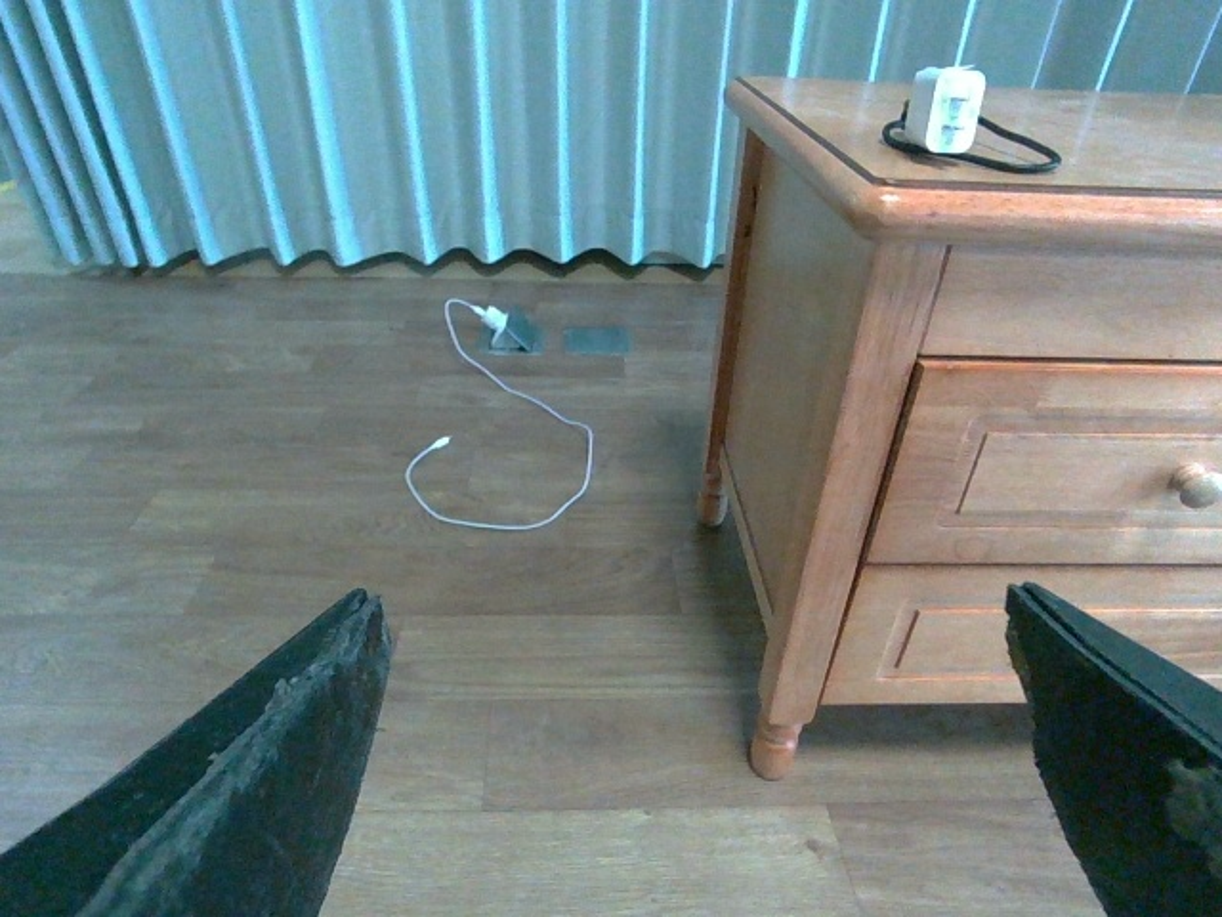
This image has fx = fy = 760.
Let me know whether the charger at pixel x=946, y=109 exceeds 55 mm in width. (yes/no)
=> no
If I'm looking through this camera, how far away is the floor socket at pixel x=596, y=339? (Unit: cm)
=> Depth: 147.4 cm.
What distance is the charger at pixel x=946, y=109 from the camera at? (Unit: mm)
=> It's roughly 381 mm from the lens.
